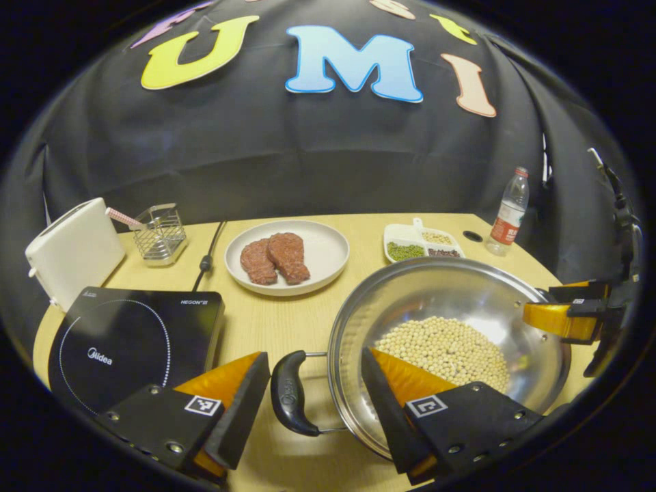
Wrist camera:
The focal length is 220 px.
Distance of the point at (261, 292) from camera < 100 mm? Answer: no
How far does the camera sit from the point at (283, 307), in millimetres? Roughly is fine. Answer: 299 mm
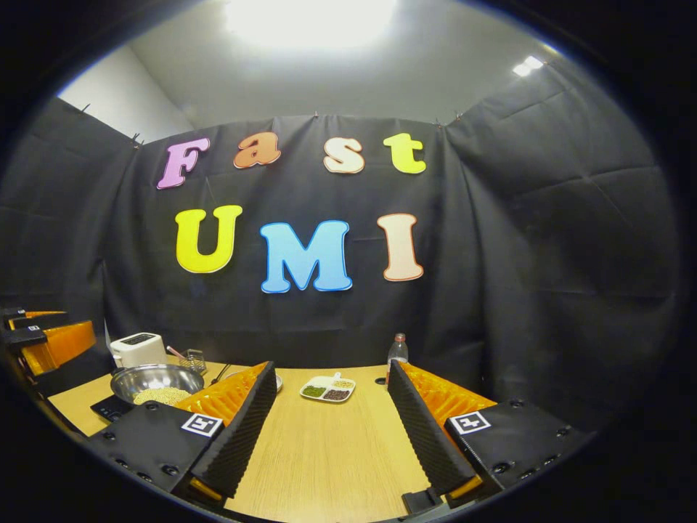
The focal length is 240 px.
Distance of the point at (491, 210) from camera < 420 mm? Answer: no
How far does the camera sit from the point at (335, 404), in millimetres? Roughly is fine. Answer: 559 mm
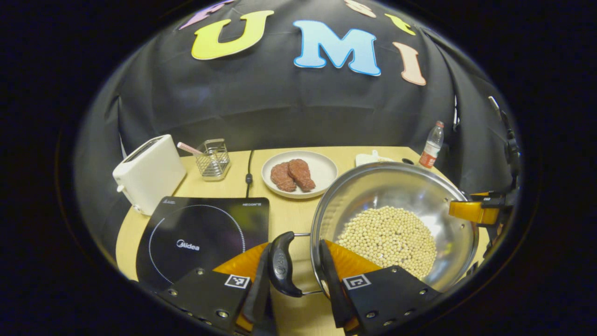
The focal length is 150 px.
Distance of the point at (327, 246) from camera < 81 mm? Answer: no
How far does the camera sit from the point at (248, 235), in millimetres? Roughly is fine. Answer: 219 mm
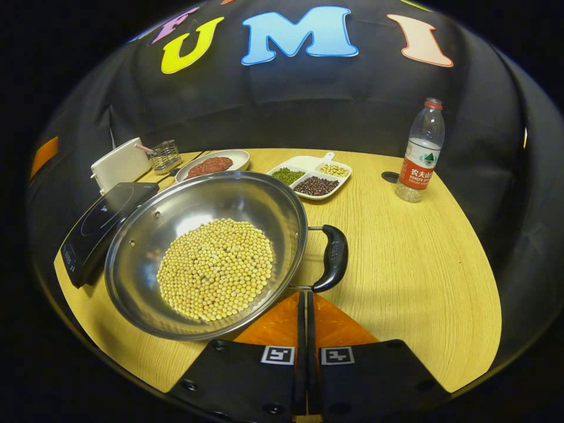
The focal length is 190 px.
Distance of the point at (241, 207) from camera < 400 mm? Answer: yes
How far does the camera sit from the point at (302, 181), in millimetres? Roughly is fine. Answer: 384 mm
